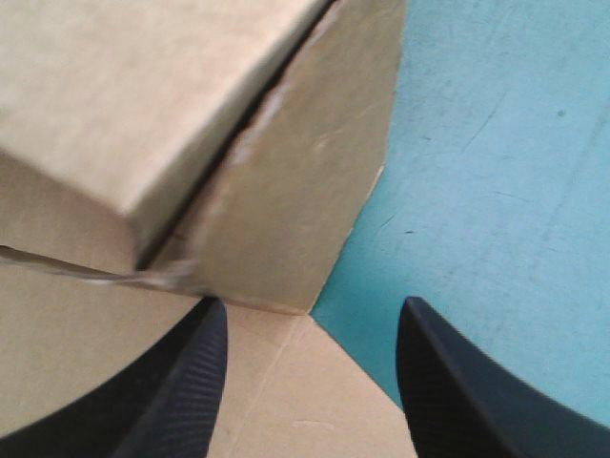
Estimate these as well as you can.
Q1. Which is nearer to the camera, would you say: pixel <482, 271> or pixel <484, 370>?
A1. Pixel <484, 370>

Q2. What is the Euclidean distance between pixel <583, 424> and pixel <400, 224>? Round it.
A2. 20 cm

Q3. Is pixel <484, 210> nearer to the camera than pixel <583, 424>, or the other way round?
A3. Pixel <583, 424>

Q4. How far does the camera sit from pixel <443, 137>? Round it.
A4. 27 cm

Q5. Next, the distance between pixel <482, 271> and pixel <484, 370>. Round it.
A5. 19 cm

